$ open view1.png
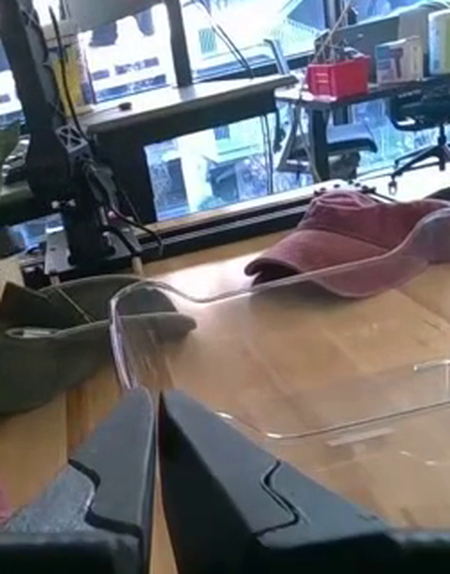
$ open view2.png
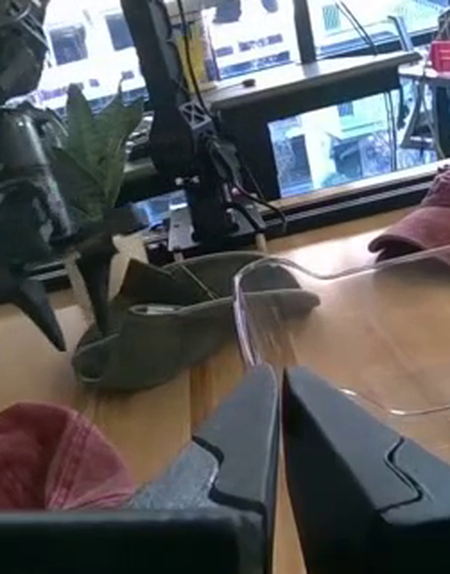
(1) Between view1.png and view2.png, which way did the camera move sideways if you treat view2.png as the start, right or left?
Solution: right
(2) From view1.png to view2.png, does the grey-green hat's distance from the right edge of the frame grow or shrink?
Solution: shrink
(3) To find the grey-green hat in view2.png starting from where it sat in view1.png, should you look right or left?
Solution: right
